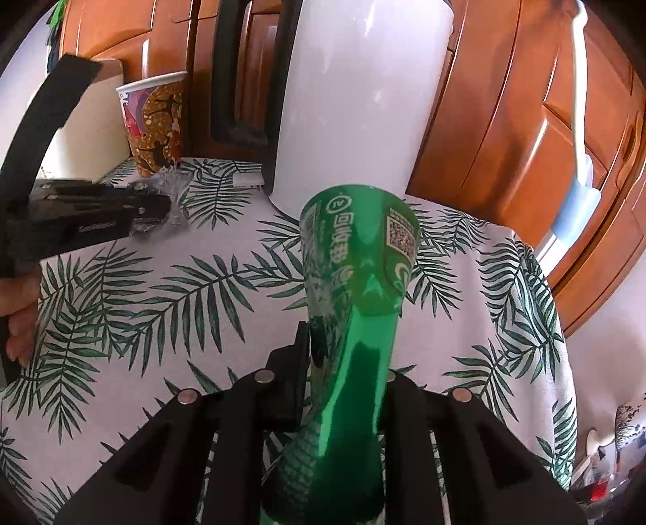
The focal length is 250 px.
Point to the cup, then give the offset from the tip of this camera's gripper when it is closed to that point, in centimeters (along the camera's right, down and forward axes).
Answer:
(155, 120), offset (-17.9, -19.7, 6.2)

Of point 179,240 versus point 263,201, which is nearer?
point 179,240

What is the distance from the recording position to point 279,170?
19.6 cm

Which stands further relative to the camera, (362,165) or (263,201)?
(263,201)

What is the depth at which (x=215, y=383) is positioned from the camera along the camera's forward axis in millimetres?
116

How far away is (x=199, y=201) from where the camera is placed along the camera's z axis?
8.79 inches

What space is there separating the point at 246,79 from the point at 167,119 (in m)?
0.104

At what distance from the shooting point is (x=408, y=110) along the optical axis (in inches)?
5.80

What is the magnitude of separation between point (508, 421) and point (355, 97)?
0.819ft

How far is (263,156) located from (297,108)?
2.37 inches

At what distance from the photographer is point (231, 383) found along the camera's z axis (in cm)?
11.8

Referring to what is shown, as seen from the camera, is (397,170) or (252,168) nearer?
(397,170)

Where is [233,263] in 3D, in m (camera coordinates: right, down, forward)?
(-0.062, -0.004, 0.175)

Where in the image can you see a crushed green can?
(359, 258)

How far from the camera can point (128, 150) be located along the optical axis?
0.285 m

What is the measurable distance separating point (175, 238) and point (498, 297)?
0.285 metres

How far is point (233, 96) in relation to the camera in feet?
0.501

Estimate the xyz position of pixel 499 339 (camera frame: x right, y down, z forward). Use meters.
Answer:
(0.142, 0.055, 0.153)

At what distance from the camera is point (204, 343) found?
13.0cm
